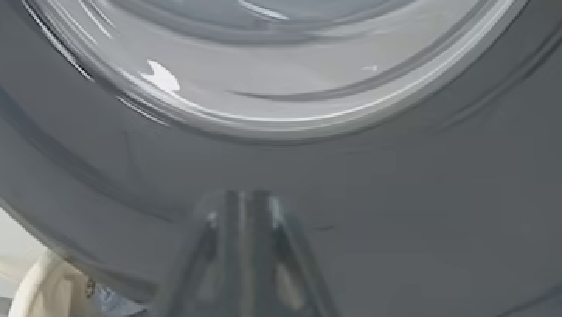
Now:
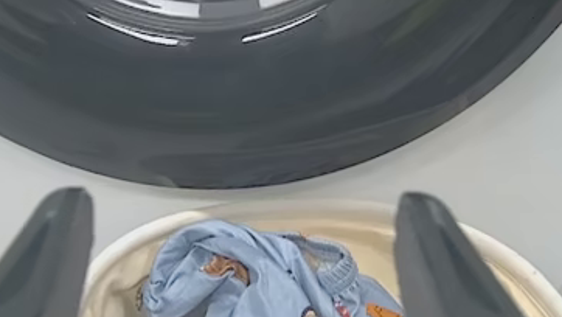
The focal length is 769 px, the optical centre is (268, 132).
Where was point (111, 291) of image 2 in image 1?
[64, 275]
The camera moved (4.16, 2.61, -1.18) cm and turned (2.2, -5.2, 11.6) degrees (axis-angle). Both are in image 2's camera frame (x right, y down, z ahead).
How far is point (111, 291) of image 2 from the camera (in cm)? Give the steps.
Match in image 1: (64, 275)
Lens distortion: small
Corrected for the turn = (64, 275) rotated by (-2.2, 5.2, -11.6) degrees = (171, 334)
Disparity in x = 171 - 111 = 60 px
Pixels from centre = 171 - 268 = -97 px
Depth = (focal length · move right - pixels from centre · move ahead) / disparity = (769 · 4.16 - (-97) · (-1.18)) / 60 = (3199.04 - 114.46) / 60 = 3084.58 / 60 = 51.4 cm
